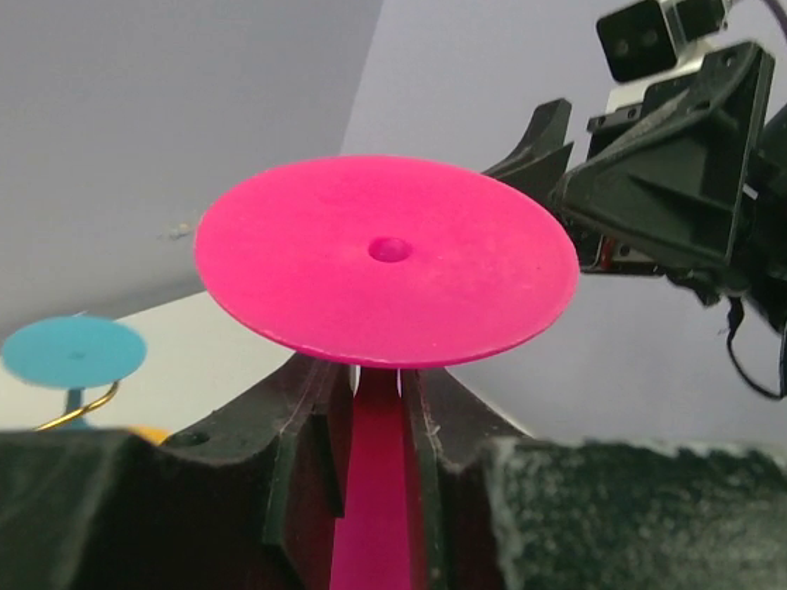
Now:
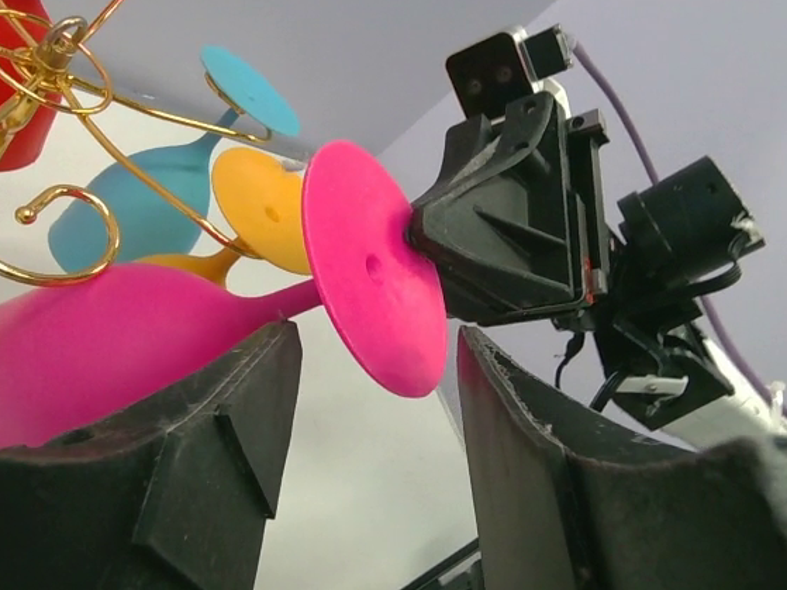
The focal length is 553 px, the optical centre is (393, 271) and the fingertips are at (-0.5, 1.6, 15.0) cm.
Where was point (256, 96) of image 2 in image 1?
[85, 349]
